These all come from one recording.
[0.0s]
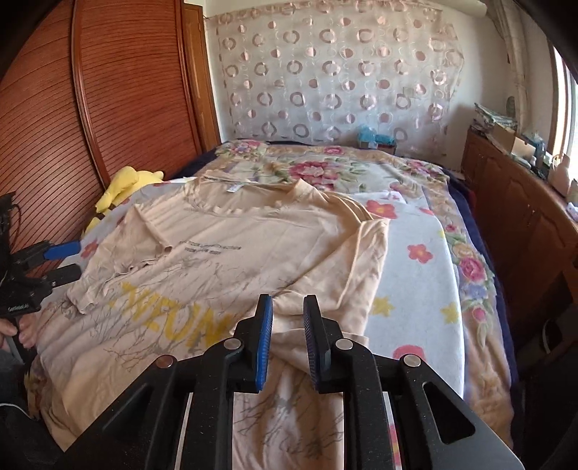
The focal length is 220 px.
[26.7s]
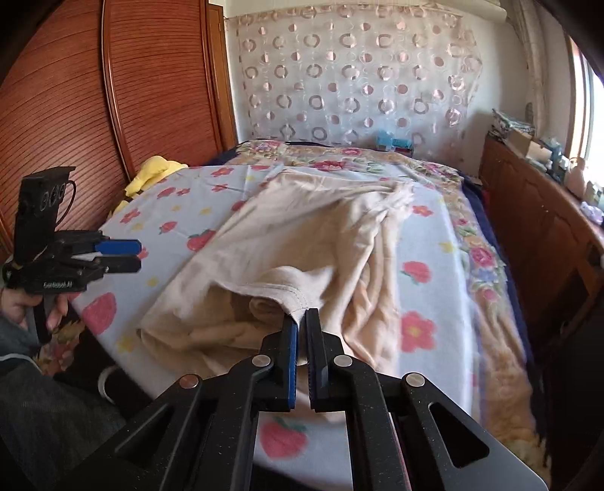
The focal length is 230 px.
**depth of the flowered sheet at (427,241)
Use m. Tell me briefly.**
Around 0.298 metres.

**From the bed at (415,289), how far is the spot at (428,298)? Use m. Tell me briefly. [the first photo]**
Around 0.017 metres, point to point.

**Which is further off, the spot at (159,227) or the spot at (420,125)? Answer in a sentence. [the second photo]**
The spot at (420,125) is deeper.

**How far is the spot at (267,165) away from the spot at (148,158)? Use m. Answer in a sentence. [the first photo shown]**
I get 0.642 metres.

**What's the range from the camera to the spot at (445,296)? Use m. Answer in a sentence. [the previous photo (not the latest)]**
The spot at (445,296) sits about 0.195 metres away.

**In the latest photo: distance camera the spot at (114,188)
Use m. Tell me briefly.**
Depth: 0.757 metres.

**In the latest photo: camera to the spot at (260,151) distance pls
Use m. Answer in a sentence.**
It's roughly 1.354 metres from the lens.

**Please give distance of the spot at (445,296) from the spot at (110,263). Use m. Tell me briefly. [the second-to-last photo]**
Best guess: 0.458 metres.

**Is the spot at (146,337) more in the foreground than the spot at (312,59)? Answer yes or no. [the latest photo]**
Yes.

